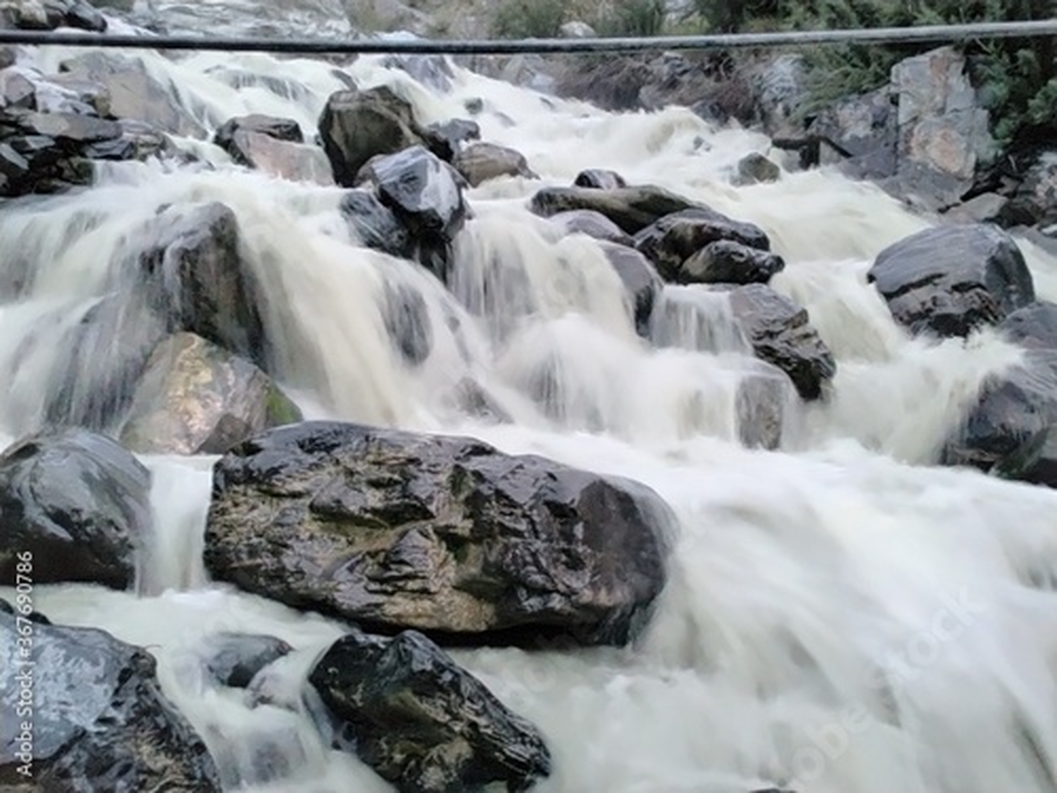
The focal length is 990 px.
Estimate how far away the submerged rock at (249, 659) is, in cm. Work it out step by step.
Edges: (209, 649), (292, 649)
Physical size ≈ 22.0 cm
Size in pixels = 292 − 209 = 83 px
Depth = focal length × physical size / size in pixels = 990 × 22.0 / 83 = 262.4 cm
